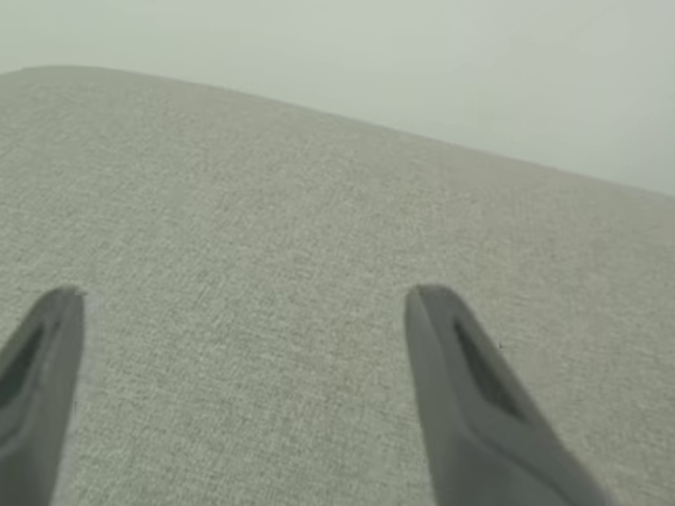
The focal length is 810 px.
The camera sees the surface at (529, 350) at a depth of 0.301 m.
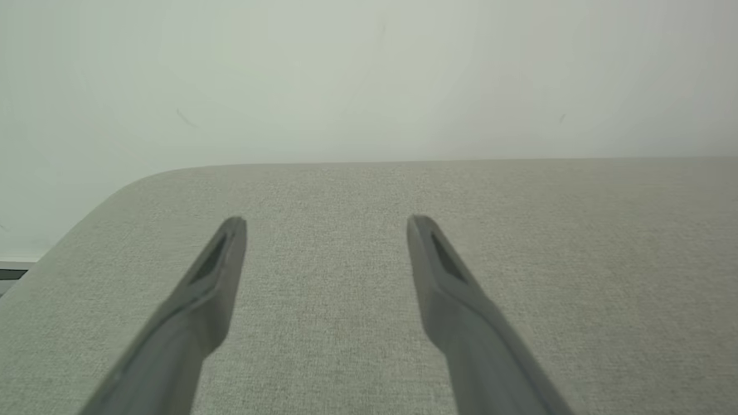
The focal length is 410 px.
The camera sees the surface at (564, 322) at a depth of 0.266 m.
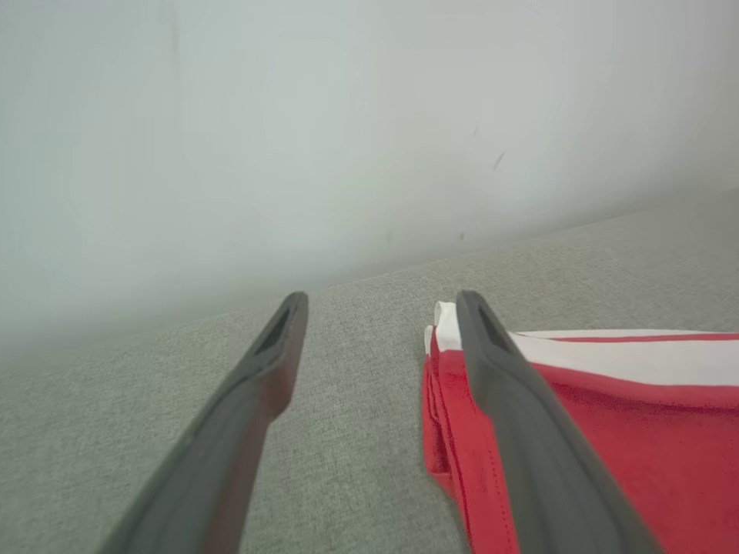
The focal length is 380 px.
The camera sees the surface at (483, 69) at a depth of 0.332 m.
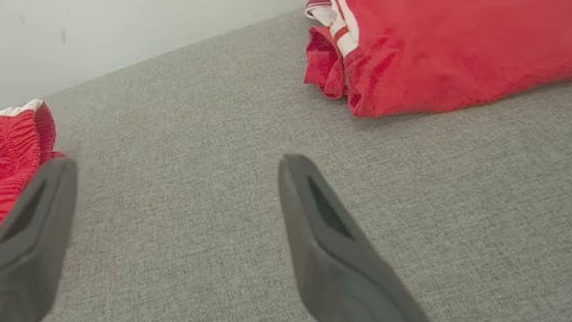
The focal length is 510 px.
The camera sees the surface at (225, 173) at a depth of 0.271 m.
